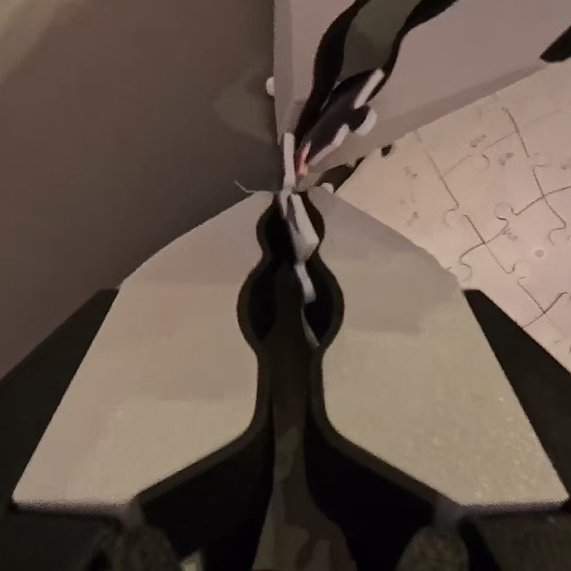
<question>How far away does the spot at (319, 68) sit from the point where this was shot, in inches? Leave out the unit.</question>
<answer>4.7</answer>
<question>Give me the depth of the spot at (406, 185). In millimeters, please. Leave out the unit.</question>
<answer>168</answer>
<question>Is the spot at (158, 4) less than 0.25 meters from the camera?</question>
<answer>yes</answer>
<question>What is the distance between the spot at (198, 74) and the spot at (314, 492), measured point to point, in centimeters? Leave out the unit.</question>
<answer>11.3</answer>
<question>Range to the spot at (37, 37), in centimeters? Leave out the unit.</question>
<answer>12.7</answer>
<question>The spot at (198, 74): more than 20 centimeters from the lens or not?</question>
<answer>no</answer>
